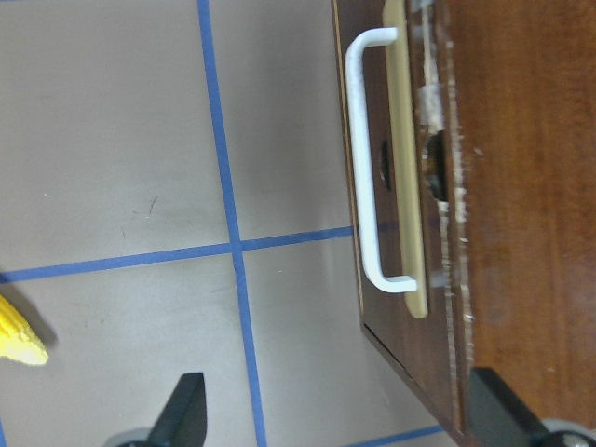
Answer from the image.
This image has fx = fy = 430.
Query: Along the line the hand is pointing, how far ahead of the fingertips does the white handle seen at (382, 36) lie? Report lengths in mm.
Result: Approximately 125 millimeters.
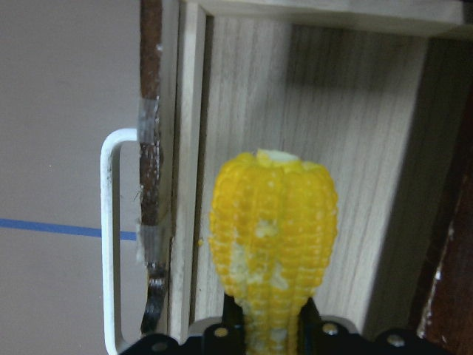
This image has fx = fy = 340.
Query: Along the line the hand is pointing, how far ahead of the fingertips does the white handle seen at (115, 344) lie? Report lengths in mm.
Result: Approximately 77 millimeters.
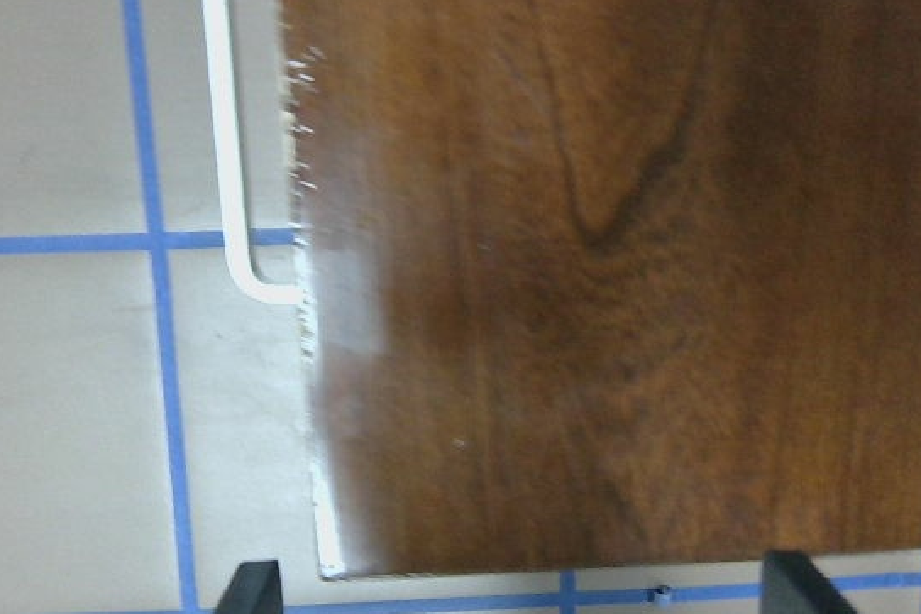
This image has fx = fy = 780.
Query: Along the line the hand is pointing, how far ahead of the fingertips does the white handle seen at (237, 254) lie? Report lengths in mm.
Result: Approximately 160 millimeters.
